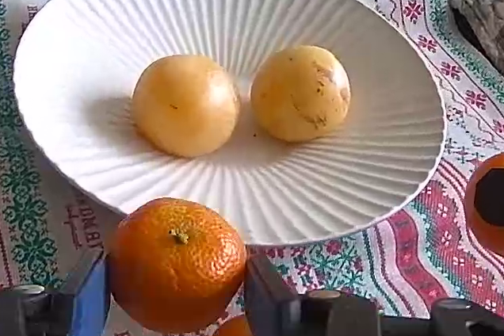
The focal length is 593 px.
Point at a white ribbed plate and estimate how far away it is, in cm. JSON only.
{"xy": [115, 32], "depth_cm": 31.7}
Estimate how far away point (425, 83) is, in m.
0.287
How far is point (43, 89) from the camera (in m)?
0.264
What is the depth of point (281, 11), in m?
0.342
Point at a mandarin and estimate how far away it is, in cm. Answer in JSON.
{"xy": [178, 265], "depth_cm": 13.7}
